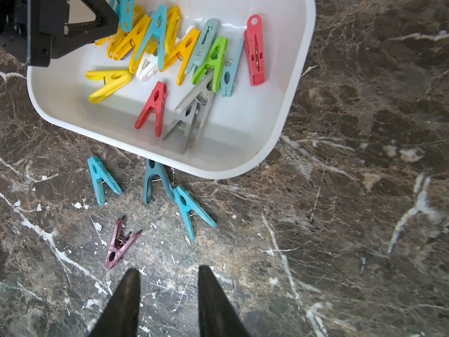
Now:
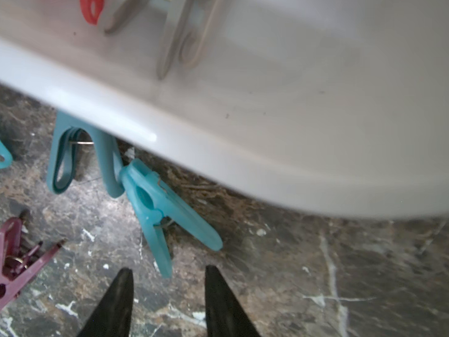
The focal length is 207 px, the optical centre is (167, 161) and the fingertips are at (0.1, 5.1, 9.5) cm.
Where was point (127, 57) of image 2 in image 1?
[170, 147]
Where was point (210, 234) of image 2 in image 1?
[210, 220]
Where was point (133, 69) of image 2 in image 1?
[173, 151]
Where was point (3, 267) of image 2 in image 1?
[114, 243]
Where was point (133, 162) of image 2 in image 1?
[178, 185]
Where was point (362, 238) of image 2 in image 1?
[281, 215]
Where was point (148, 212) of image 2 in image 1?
[182, 207]
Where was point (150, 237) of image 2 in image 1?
[185, 222]
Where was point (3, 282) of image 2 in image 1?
[114, 251]
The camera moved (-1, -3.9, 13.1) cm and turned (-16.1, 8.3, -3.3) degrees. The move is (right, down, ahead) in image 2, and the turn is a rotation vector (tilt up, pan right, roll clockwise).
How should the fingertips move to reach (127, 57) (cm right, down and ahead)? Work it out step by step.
Match in image 1: (170, 147)
Lens distortion: small, but non-square pixels can throw off triangulation
Depth by eye ≈ 8.5 cm
Right of the camera ≈ -1.7 cm
Down from the camera ≈ -4.0 cm
Offset = (right, down, depth) - fingertips = (-1.7, -4.0, 8.5) - (0.1, 5.1, 9.5) = (-1.8, -9.1, -1.0) cm
Would closing now pinch that exact spot? no
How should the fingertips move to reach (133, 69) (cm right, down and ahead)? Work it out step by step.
Match in image 1: (173, 151)
Lens distortion: small, but non-square pixels can throw off triangulation
Depth by eye ≈ 8.3 cm
Right of the camera ≈ -1.4 cm
Down from the camera ≈ -3.5 cm
Offset = (right, down, depth) - fingertips = (-1.4, -3.5, 8.3) - (0.1, 5.1, 9.5) = (-1.5, -8.6, -1.2) cm
Would closing now pinch that exact spot? no
